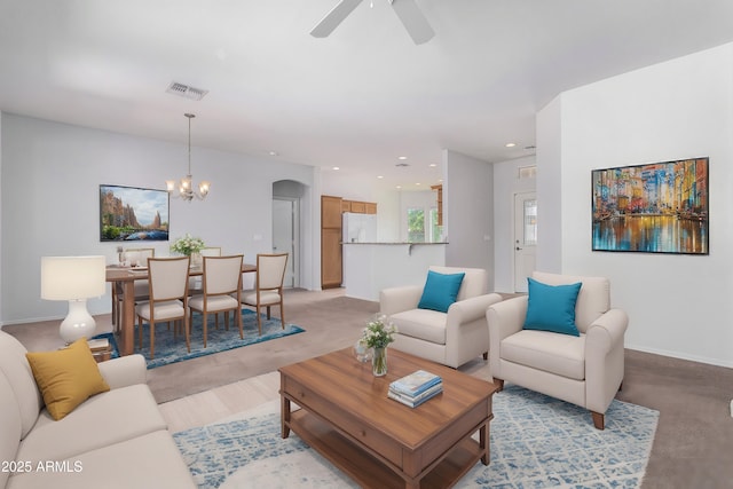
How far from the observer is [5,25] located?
8.61 feet

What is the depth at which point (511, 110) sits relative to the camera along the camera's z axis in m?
4.33

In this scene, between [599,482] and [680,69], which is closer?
[599,482]

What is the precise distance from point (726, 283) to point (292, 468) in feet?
12.4

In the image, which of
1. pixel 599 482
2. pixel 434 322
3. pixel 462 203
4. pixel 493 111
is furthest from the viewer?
pixel 462 203

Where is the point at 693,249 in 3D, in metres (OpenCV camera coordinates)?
(2.92, 0.04, 3.23)

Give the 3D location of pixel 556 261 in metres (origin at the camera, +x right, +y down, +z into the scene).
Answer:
(2.16, 0.20, 4.13)

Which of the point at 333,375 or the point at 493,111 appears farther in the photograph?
the point at 493,111

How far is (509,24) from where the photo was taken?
2615 millimetres

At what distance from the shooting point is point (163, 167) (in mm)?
5750

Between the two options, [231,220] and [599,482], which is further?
[231,220]

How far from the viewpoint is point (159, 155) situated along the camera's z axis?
571cm

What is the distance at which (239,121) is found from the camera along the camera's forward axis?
4766mm

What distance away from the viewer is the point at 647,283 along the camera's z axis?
3.50m

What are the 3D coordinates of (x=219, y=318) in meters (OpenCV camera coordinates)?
(-2.06, 1.04, 5.08)

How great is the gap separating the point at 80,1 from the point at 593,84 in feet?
14.4

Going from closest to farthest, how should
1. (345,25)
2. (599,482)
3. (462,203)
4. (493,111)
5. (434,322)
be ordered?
(599,482), (345,25), (434,322), (493,111), (462,203)

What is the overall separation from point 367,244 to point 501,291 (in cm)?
298

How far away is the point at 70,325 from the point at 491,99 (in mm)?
4261

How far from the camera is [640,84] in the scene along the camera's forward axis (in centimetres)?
344

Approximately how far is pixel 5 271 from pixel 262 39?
4.62m

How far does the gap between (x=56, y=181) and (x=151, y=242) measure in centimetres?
139

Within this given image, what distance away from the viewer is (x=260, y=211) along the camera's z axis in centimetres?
696
